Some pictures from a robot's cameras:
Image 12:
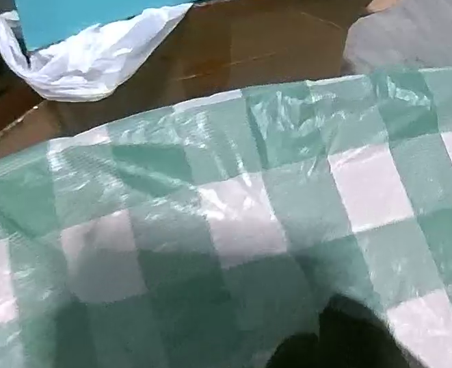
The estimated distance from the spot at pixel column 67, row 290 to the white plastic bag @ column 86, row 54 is 23.1 cm.
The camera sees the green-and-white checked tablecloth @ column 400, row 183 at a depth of 17.4 cm.
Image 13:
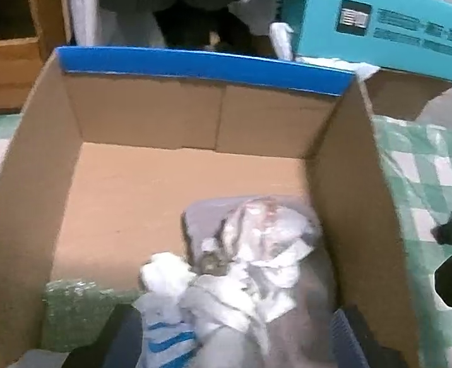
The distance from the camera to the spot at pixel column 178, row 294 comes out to 22.8 cm.
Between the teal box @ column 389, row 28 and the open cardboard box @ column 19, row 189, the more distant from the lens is the teal box.
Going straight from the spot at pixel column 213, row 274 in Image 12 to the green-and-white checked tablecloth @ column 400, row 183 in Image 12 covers 9.0 cm.
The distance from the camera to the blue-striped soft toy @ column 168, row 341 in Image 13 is 21.5 cm.
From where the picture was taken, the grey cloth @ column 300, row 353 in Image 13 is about 20.9 cm away.
